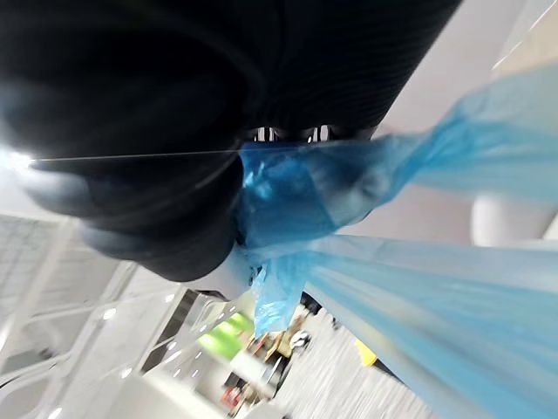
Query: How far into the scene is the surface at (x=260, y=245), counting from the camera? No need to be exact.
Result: 11 cm
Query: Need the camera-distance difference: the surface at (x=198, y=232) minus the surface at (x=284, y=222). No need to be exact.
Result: -4 cm
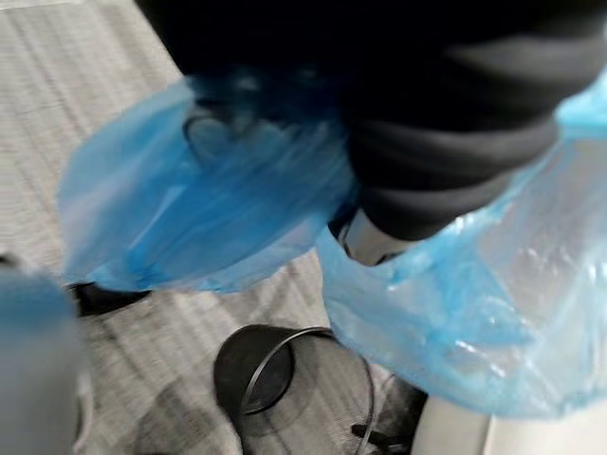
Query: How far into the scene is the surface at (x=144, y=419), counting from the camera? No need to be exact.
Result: 47 cm
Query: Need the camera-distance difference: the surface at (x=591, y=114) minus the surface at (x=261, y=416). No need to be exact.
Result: -43 cm
